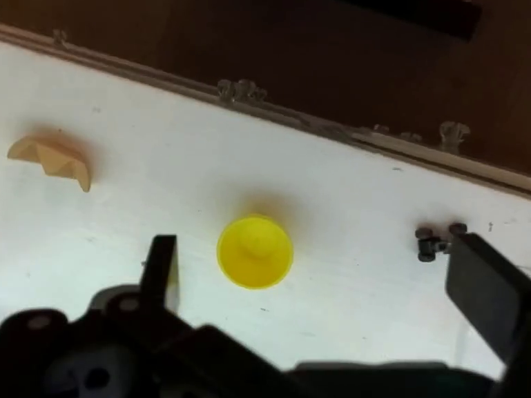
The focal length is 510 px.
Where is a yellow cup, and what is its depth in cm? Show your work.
Location: (255, 250)
Opposite edges: (227, 225), (281, 279)
Apparent size = √((281 − 227)² + (279 − 225)²) = 76 px
True size ≈ 5.9 cm
Depth = focal length × true size ÷ apparent size = 510 × 5.9 ÷ 76 = 39.6 cm
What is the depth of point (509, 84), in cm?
102.1
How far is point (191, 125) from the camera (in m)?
0.409
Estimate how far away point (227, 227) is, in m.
0.392
